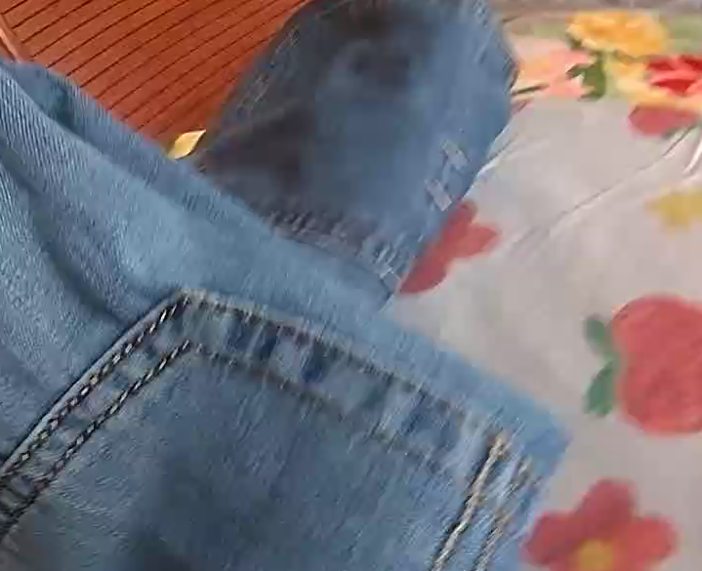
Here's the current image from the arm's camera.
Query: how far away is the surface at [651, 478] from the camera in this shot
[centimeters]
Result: approximately 14.4 cm
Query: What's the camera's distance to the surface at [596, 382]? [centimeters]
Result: approximately 17.3 cm
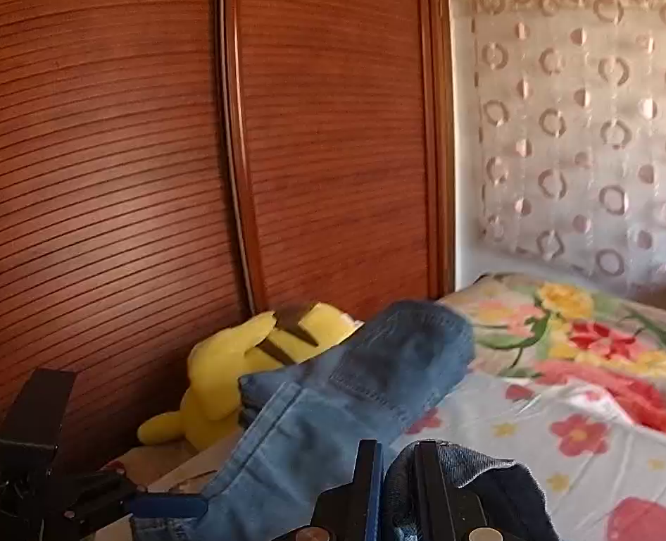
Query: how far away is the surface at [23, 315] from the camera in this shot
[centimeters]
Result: approximately 71.8 cm
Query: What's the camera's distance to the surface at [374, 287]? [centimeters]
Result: approximately 135.1 cm
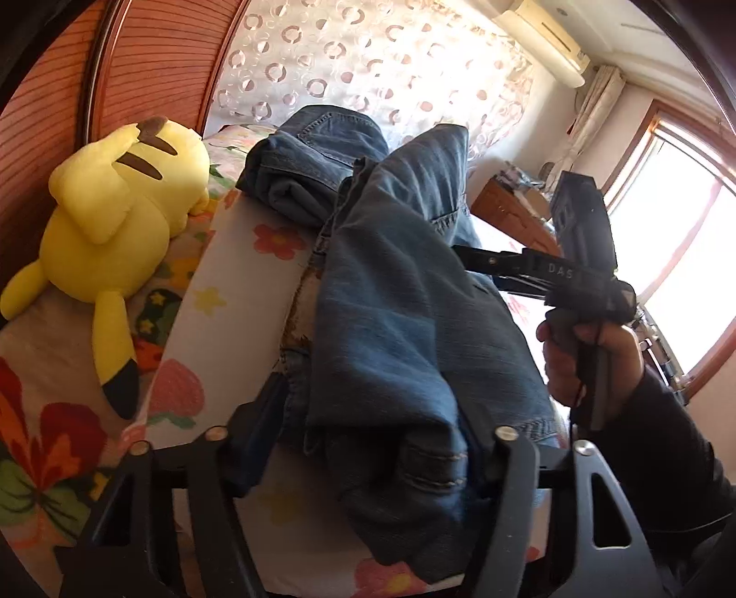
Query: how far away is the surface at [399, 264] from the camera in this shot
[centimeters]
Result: approximately 11.2 cm
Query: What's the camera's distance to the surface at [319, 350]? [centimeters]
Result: approximately 9.6 cm
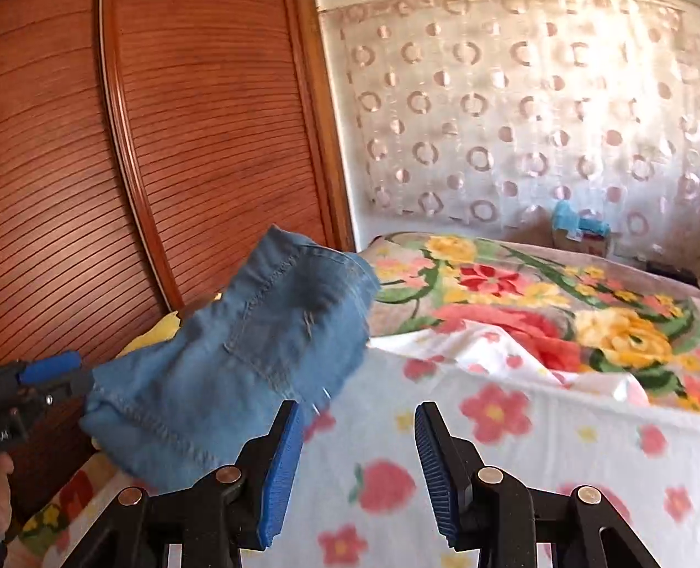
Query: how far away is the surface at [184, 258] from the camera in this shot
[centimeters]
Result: approximately 82.3 cm
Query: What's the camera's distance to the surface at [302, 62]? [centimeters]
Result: approximately 106.7 cm
